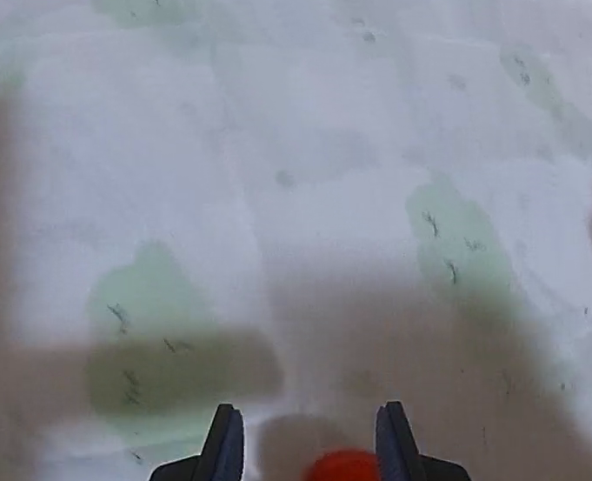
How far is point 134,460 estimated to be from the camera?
0.452 ft

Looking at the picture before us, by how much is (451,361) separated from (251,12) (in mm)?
196

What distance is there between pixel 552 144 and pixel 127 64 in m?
0.219

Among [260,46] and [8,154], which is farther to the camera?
[260,46]

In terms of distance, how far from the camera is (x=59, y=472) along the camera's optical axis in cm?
13.0

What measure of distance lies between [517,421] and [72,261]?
16.4cm

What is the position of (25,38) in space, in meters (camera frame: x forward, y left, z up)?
(0.218, 0.128, 0.097)

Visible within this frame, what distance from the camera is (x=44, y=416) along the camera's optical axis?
0.452 ft

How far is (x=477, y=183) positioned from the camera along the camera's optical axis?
0.759 ft

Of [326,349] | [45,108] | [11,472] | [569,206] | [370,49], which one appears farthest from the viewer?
[370,49]

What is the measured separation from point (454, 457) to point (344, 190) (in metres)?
0.108

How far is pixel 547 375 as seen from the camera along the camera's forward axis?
185 mm

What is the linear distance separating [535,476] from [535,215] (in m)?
0.120

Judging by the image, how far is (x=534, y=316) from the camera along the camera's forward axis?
199 mm

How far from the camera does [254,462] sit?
146mm

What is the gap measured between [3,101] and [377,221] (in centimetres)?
16.3

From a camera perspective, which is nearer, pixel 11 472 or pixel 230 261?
pixel 11 472

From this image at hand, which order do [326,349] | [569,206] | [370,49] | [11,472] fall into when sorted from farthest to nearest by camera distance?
[370,49], [569,206], [326,349], [11,472]

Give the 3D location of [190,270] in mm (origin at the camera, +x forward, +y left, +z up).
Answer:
(175, 35, -10)

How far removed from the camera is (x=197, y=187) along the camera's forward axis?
0.194m

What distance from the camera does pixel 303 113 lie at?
22.7cm

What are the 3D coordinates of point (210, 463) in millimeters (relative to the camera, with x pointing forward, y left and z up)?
(93, 16, -41)

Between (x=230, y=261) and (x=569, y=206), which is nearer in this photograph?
(x=230, y=261)
